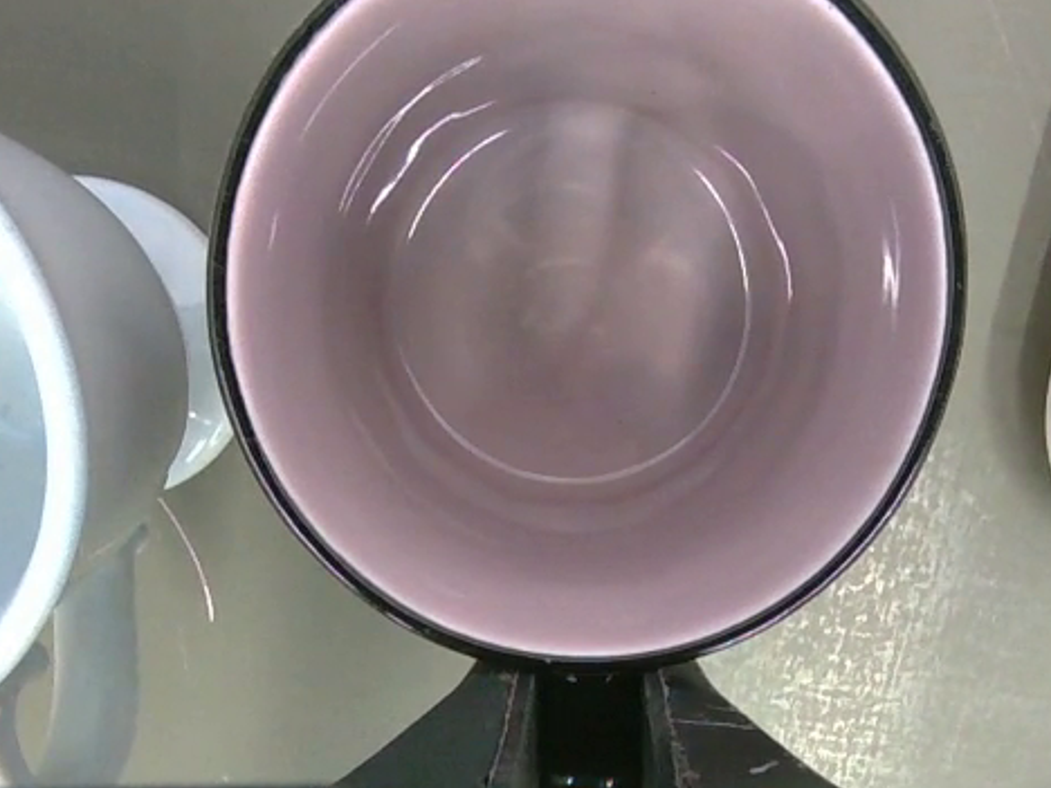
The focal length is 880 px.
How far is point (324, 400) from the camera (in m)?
0.11
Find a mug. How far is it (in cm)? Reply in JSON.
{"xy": [585, 288], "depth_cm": 13.6}
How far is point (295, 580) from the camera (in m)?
0.20
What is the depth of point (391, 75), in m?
0.10
